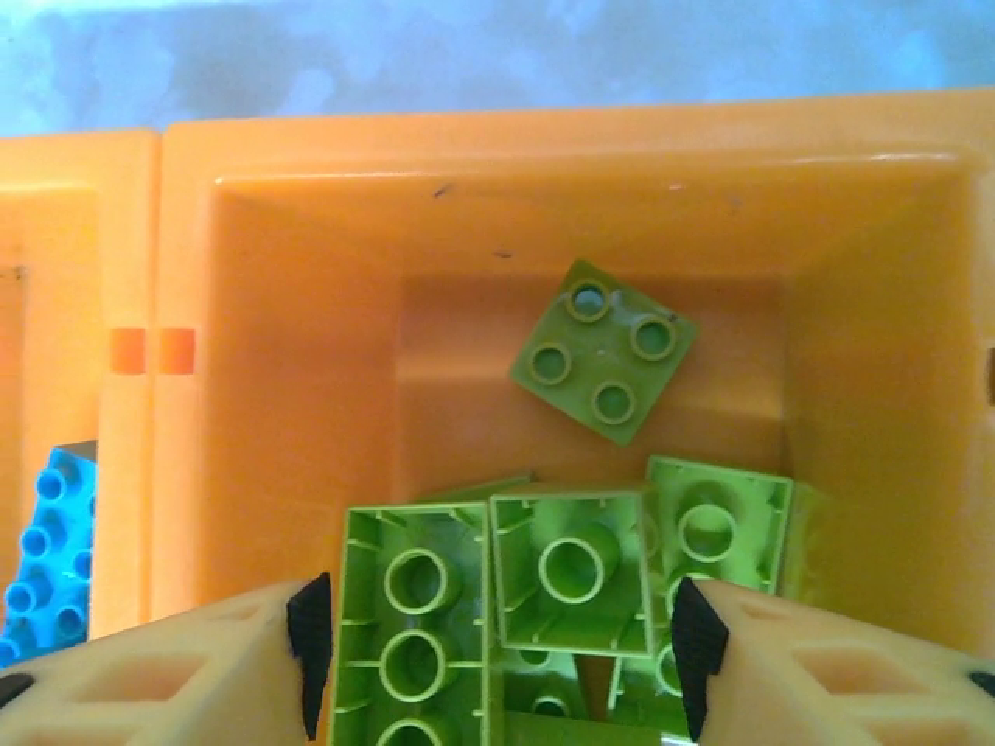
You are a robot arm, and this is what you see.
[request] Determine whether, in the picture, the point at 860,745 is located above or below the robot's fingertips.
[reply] Below
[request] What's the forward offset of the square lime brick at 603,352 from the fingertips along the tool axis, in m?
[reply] Roughly 0.054 m
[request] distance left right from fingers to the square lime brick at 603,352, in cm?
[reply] Right: 2.3 cm
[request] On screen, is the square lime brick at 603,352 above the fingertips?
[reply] Yes
